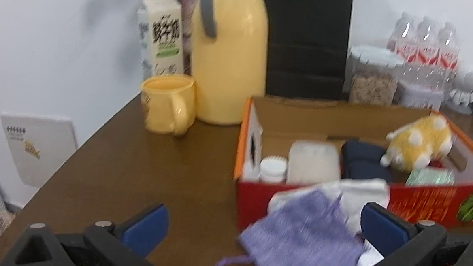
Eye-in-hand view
1. To move the view from the yellow mug over to the small white bottle at (273, 170), should the frame pan right or left?
right
2. Counting the yellow mug and the lilac knitted pouch, how many lie further right in the image than the lilac knitted pouch: one or none?
none
3. Which way should the frosted plastic container at (314, 162) slide to reach the nearer side edge of the photo, left or right?
right
